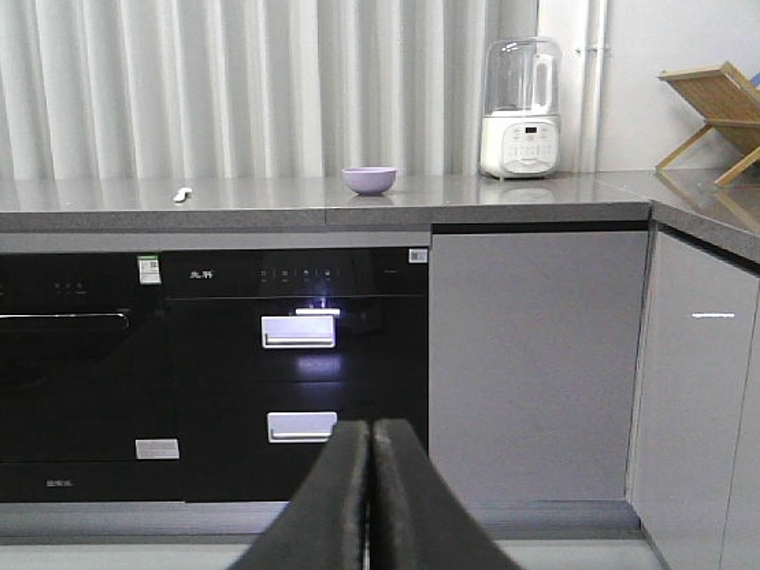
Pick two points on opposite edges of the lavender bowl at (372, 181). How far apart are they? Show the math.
Real size ≈ 11.7 cm
Edges: (344, 181), (395, 181)
Apparent size = 395 − 344 = 51 px
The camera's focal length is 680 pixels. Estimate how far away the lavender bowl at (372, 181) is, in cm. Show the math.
Distance from the camera = focal length × real size / apparent size = 680 × 11.7 / 51 = 156.0 cm
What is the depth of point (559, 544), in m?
1.62
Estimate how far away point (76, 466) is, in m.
1.61
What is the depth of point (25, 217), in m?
1.44
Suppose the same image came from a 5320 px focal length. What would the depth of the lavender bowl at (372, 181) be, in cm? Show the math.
Distance from the camera = focal length × real size / apparent size = 5320 × 11.7 / 51 = 1220.5 cm
